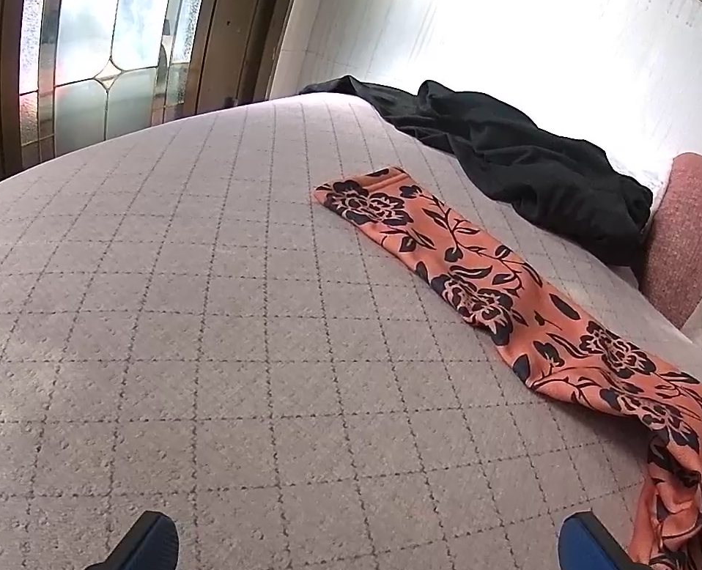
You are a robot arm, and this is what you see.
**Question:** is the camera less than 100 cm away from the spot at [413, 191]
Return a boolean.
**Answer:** True

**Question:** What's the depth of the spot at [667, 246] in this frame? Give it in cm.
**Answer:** Roughly 49.0 cm.

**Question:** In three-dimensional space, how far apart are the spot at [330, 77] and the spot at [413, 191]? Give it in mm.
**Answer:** Roughly 710 mm.

